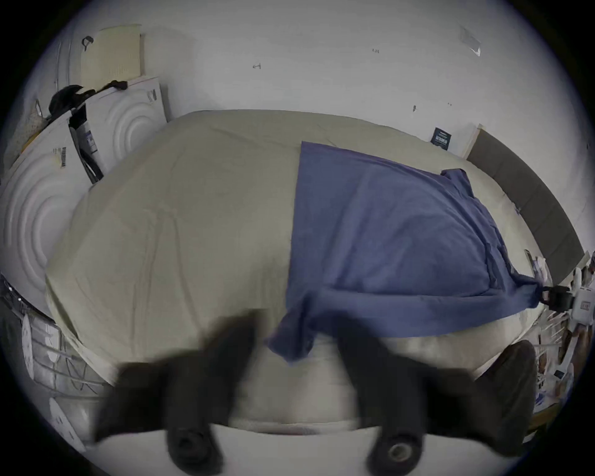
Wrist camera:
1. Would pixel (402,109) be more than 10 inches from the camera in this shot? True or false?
True
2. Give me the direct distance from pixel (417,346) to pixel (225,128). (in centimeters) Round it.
It comes to 75 centimeters.
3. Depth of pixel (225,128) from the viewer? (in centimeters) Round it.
52 centimeters.
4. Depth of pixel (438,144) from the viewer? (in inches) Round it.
It's about 35 inches away.
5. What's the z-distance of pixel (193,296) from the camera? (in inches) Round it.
It's about 7 inches away.
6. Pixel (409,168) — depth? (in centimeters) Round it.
It's 41 centimeters away.
